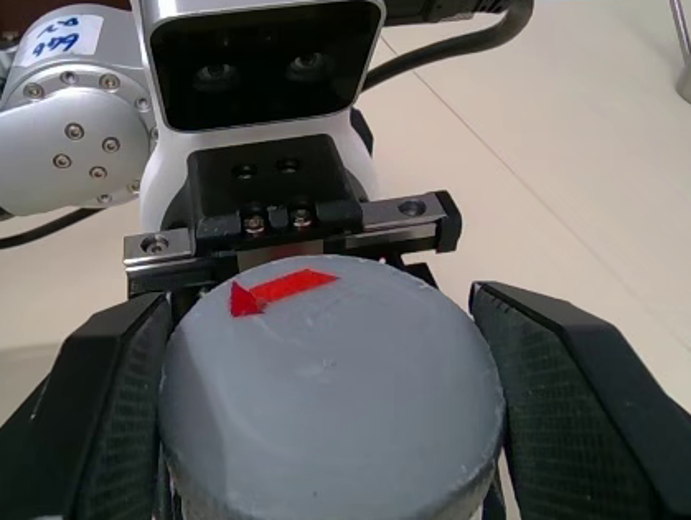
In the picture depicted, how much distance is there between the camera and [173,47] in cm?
11.1

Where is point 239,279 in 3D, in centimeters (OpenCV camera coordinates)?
(-1.7, 0.3, 10.4)

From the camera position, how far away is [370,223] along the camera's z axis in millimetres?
147

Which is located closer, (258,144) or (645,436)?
(645,436)

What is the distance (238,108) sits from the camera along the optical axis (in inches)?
5.49

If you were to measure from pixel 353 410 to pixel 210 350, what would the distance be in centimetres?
2.2

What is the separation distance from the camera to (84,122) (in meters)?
0.201

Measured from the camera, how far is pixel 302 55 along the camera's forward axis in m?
0.125

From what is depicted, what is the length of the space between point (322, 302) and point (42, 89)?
5.74 inches

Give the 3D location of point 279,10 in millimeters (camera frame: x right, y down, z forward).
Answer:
(-11, -42, 109)

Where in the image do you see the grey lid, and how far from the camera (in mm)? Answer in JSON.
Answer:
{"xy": [327, 400], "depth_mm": 86}

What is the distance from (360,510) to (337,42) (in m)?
0.084

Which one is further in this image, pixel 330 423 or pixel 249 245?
pixel 249 245

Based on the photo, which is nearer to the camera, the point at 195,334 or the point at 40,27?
the point at 195,334

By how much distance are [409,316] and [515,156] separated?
0.436 metres

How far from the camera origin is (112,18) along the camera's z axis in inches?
8.28

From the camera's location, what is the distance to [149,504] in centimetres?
8.1

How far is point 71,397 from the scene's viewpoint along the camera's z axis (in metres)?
0.067
